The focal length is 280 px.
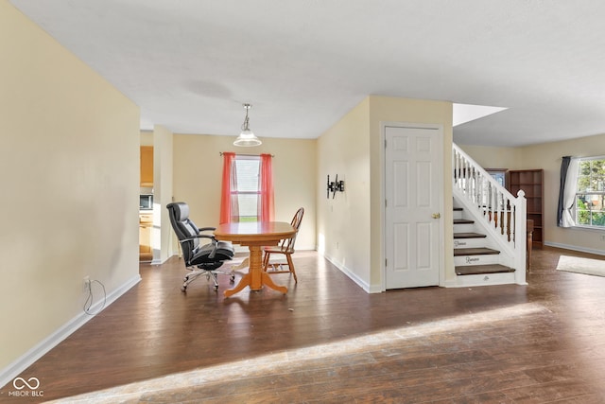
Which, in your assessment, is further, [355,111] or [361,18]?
[355,111]

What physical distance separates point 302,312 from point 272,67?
8.06 feet

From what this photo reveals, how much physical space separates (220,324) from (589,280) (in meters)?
4.94

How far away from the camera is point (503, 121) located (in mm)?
4645

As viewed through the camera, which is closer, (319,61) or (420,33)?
(420,33)

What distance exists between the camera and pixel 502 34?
2123 mm

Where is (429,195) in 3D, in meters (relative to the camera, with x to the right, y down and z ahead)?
(1.66, -0.09, 3.62)

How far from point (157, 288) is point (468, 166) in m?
5.11

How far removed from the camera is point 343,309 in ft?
9.62

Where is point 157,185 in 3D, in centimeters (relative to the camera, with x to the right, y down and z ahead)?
(-251, -28, 479)

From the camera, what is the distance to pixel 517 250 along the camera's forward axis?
3822 mm

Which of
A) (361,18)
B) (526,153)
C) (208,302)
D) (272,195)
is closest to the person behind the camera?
(361,18)

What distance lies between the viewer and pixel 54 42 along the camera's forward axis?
2209 mm

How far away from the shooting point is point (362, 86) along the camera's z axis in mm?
3137

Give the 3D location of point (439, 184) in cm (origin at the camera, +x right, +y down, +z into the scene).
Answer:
(179, -22, 363)

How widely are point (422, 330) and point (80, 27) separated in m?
3.67

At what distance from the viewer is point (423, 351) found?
214 centimetres

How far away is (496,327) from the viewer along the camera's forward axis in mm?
2516

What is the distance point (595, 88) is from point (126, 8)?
4.73 meters

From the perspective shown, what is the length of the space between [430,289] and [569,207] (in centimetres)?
499

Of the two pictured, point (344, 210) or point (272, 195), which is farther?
point (272, 195)

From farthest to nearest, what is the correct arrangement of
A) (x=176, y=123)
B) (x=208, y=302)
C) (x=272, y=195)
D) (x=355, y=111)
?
(x=272, y=195) > (x=176, y=123) > (x=355, y=111) > (x=208, y=302)

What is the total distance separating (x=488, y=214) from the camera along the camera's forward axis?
4309 millimetres
